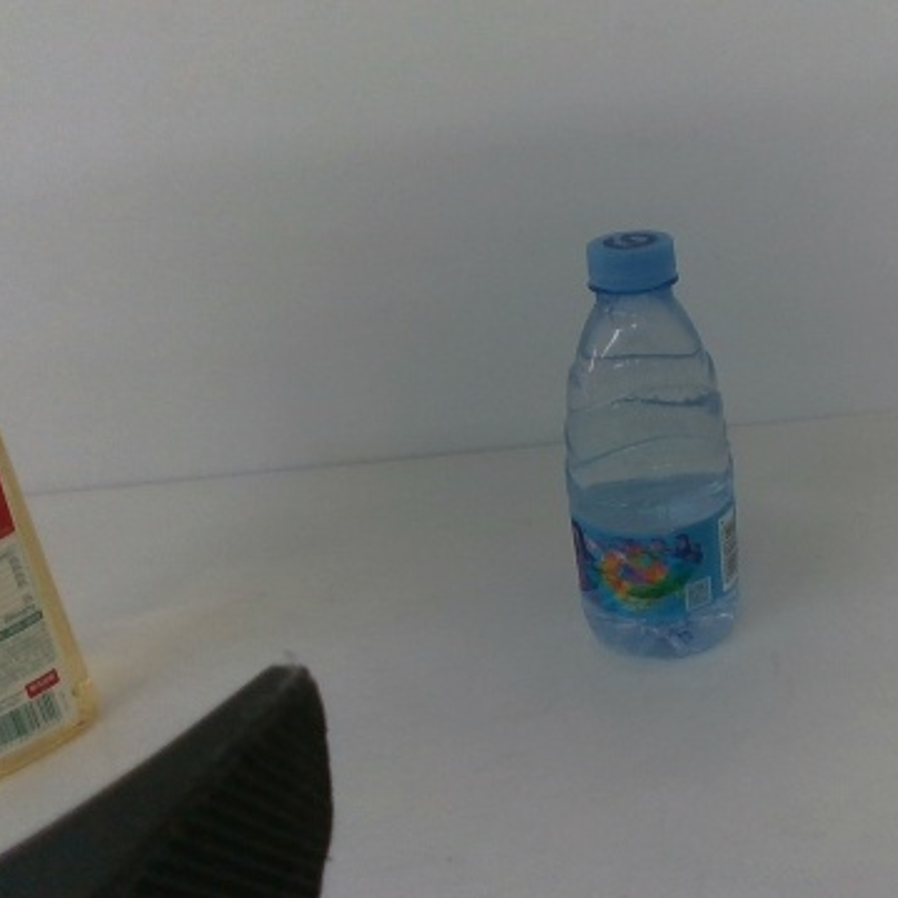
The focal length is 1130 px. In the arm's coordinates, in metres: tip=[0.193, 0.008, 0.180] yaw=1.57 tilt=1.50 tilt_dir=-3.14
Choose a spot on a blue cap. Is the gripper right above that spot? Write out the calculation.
Blue cap: pixel (629, 253)
Going straight down, the gripper lands: below the image
Gap right in the image ≈ -0.002 m
Gap up in the image ≈ 0.289 m
Image right, in the arm's axes = (cos(yaw), sin(yaw)) = (cos(1.57), sin(1.57)) = (0.001, 1.000)
Image up, in the arm's axes = (-sin(yaw), cos(yaw)) = (-1.000, 0.001)
Move = gap right * image right + gap up * image up = -0.002 * (0.001, 1.000) + 0.289 * (-1.000, 0.001) = (-0.289, -0.002) m
Target = tip + move = (0.193, 0.008) + (-0.289, -0.002) = (-0.096, 0.006) m
Length of the move = sqrt((-0.289)^2 + (-0.002)^2) = 0.289 m
Lined up (within 0.02 m)? 0.289 >= 0.02, so no
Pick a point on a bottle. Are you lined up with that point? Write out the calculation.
Bottle: pixel (647, 427)
Going straight down, the gripper lands: below the image
Gap right in the image ≈ 0.000 m
Gap up in the image ≈ 0.281 m
Image right, in the arm's axes = (cos(yaw), sin(yaw)) = (cos(1.57), sin(1.57)) = (0.001, 1.000)
Image up, in the arm's axes = (-sin(yaw), cos(yaw)) = (-1.000, 0.001)
Move = gap right * image right + gap up * image up = 0.000 * (0.001, 1.000) + 0.281 * (-1.000, 0.001) = (-0.281, 0.000) m
Target = tip + move = (0.193, 0.008) + (-0.281, 0.000) = (-0.088, 0.008) m
Length of the move = sqrt((-0.281)^2 + 0.000^2) = 0.281 m
Lined up (within 0.02 m)? 0.281 >= 0.02, so no
